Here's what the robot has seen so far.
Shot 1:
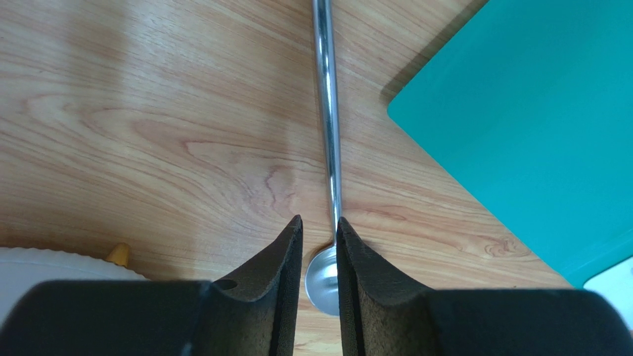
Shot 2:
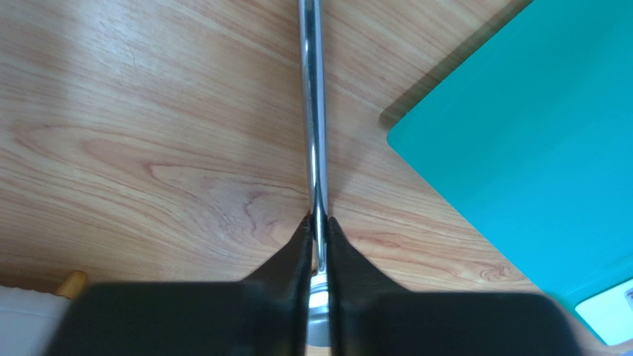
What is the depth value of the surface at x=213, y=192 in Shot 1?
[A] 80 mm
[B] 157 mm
B
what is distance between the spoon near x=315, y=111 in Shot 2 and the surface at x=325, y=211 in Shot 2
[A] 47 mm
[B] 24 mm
A
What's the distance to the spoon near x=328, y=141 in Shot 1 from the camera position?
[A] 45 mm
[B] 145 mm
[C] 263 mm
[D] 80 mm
B
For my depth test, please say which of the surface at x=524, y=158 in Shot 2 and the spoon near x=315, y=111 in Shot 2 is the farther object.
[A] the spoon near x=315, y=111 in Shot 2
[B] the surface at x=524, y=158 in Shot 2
B
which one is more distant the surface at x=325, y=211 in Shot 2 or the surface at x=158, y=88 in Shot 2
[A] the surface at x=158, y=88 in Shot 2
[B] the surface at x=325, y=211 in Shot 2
B
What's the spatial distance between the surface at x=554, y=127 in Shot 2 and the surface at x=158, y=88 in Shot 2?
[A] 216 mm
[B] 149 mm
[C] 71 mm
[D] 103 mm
B
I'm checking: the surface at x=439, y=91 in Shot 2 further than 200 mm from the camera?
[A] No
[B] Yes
A
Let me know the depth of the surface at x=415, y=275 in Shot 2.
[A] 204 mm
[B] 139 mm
A
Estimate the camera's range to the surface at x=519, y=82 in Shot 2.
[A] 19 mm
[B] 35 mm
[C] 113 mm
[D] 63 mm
C
